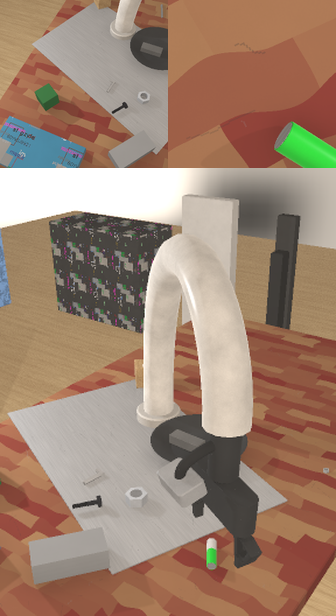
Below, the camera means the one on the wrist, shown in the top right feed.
Looking through the camera, point (311, 28) is about 17 centimeters away.
The battery at (330, 165) is at a depth of 17 centimeters.
In camera coordinates, point (322, 26) has a depth of 17 centimeters.
